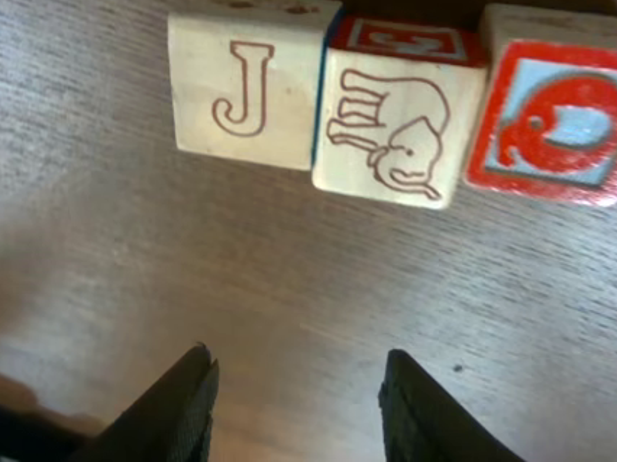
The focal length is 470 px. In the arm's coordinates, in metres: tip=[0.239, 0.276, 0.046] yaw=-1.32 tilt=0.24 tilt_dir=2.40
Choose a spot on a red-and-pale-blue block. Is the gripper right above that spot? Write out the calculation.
Red-and-pale-blue block: at (575, 115)
Where the gripper would land: (334, 215)
Gap right in the picture ≈ 0.047 m
Gap up in the picture ≈ 0.049 m
Picture right, in the arm's axes = (cos(yaw), sin(yaw)) = (cos(-1.32), sin(-1.32)) = (0.248, -0.969)
Picture up, in the arm's axes = (-sin(yaw), cos(yaw)) = (0.969, 0.248)
Move = gap right * picture right + gap up * picture up = 0.047 * (0.248, -0.969) + 0.049 * (0.969, 0.248) = (0.059, -0.033) m
Goal = tip + move = (0.239, 0.276) + (0.059, -0.033) = (0.298, 0.243) m
Length of the move = sqrt(0.059^2 + (-0.033)^2) = 0.068 m
Lined up (within 0.02 m)? 0.068 >= 0.02, so no
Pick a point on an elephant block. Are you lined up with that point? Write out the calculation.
Elephant block: at (400, 113)
Where the gripper would land: (334, 215)
Gap right in the picture ≈ 0.016 m
Gap up in the picture ≈ 0.046 m
Picture right, in the arm's axes = (cos(yaw), sin(yaw)) = (cos(-1.32), sin(-1.32)) = (0.248, -0.969)
Picture up, in the arm's axes = (-sin(yaw), cos(yaw)) = (0.969, 0.248)
Move = gap right * picture right + gap up * picture up = 0.016 * (0.248, -0.969) + 0.046 * (0.969, 0.248) = (0.049, -0.004) m
Goal = tip + move = (0.239, 0.276) + (0.049, -0.004) = (0.288, 0.272) m
Length of the move = sqrt(0.049^2 + (-0.004)^2) = 0.049 m
Lined up (within 0.02 m)? 0.049 >= 0.02, so no
